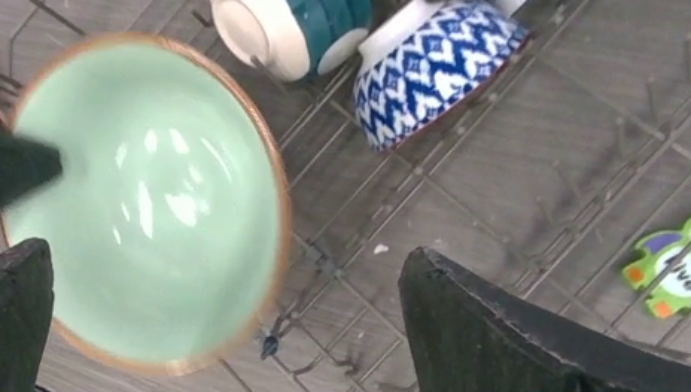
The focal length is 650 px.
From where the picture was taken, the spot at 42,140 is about 235 millimetres away.
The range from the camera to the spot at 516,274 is 462 millimetres.
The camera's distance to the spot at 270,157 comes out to 208 millimetres.
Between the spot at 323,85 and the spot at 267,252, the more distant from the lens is the spot at 323,85.
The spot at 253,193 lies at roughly 223 millimetres from the camera.
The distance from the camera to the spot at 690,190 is 451 millimetres.
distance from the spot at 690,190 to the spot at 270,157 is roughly 343 millimetres
